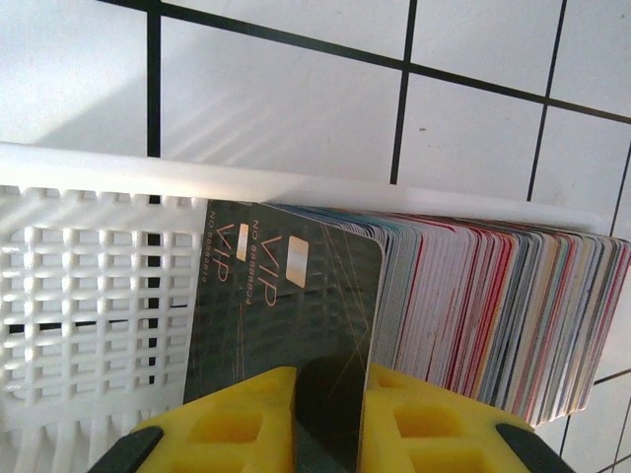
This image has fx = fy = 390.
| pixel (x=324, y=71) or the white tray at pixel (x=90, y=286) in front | The white tray at pixel (x=90, y=286) |
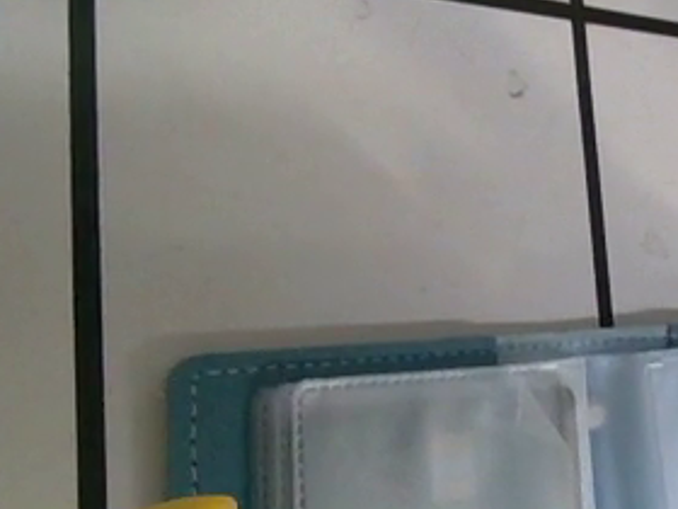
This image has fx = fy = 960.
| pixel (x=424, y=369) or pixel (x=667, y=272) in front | Pixel (x=424, y=369) |
